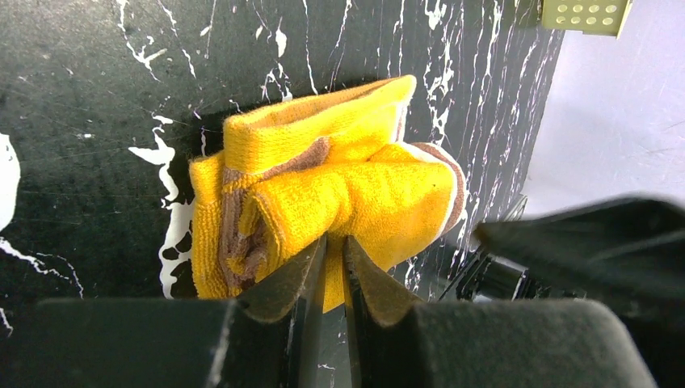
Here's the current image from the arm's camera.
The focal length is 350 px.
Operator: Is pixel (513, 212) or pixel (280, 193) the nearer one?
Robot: pixel (280, 193)
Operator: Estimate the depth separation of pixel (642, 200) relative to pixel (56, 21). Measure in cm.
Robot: 6.1 centimetres
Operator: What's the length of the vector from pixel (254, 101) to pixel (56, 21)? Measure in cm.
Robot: 6.2 centimetres
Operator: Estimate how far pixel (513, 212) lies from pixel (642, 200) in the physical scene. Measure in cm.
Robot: 64.2 centimetres
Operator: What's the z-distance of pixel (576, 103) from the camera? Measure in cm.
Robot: 65.2 centimetres
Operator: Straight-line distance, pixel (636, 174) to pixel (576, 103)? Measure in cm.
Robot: 16.9 centimetres
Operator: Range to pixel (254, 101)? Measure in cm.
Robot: 13.1 centimetres
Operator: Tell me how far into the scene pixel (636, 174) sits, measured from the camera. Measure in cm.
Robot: 63.8 centimetres
